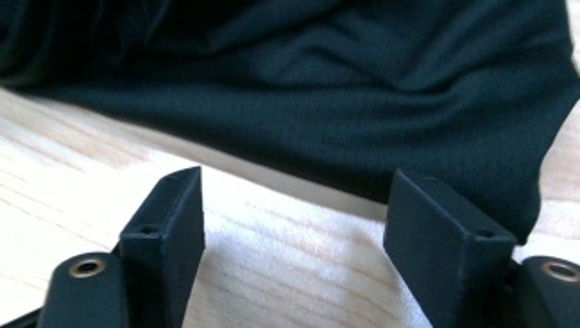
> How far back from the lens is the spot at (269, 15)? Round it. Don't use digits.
thirteen centimetres
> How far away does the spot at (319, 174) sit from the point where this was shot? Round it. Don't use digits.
twelve centimetres
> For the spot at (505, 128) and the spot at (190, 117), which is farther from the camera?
the spot at (190, 117)
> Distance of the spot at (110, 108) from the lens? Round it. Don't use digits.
thirteen centimetres
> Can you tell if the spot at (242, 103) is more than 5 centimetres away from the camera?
yep
